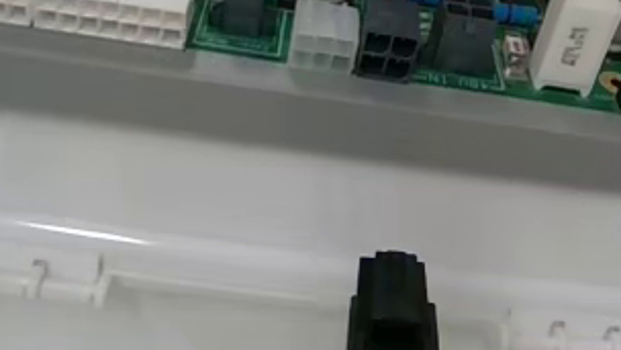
Q1. If the white connector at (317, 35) should be pushed away from the white block at (577, 31), do the fingers go on its left or right side in the camera image?
A1. right

Q2. With pixel x growing to the right, is the x of the white connector minus the x of the white block at (577, 31) negative or positive?
A2. negative

